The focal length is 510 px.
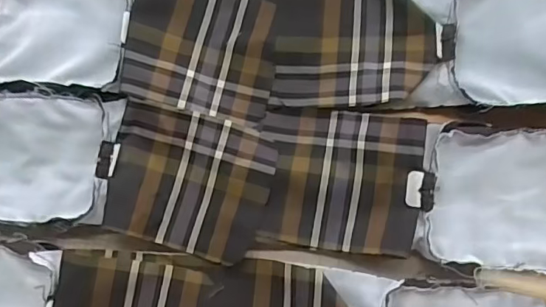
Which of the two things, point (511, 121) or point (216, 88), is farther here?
point (216, 88)

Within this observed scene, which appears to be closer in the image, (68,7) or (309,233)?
(309,233)

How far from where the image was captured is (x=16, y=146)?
451 mm

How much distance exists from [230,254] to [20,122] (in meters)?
0.22

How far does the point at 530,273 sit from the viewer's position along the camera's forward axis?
1.253ft

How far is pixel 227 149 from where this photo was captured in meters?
0.43

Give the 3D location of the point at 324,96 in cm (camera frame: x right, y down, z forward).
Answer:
(4.4, -4.8, 43.2)

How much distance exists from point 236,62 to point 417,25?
156mm

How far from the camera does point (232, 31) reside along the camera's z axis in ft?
1.48

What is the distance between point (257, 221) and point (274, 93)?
0.11 m

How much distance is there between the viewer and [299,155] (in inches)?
17.03

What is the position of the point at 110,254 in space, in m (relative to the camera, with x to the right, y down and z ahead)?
(-0.139, 0.087, 0.433)

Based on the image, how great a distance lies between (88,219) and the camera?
1.403 feet

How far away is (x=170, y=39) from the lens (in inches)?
17.41

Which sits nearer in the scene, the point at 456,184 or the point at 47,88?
the point at 456,184

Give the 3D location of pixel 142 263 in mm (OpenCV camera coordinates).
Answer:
(-109, 93, 422)

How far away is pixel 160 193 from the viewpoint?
0.43m

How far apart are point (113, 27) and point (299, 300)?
28.6 cm

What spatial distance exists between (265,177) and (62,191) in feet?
0.58

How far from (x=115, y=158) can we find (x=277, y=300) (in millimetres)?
183

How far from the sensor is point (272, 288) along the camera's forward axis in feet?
1.38
